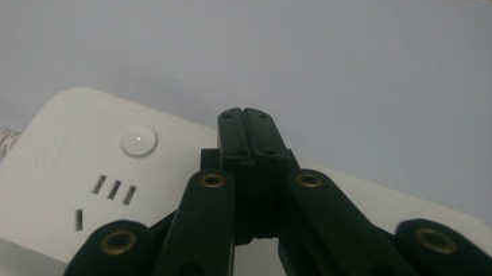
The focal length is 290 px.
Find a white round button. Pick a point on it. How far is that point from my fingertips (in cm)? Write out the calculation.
Where the fingertips would meet: pixel (233, 131), depth ≈ 11.2 cm
White round button: pixel (139, 140), depth ≈ 12.1 cm
Forward = object depth − fingertip depth = 12.1 − 11.2 = 0.9 cm
Right of the fingertips ≈ -3.8 cm
Down from the fingertips ≈ 0.4 cm
Straight-line distance = √(forward² + right² + down²) = √(0.9² + (-3.8)² + 0.4²) = 3.9 cm
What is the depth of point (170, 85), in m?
0.174
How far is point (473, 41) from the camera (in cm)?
22.5
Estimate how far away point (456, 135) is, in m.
0.181
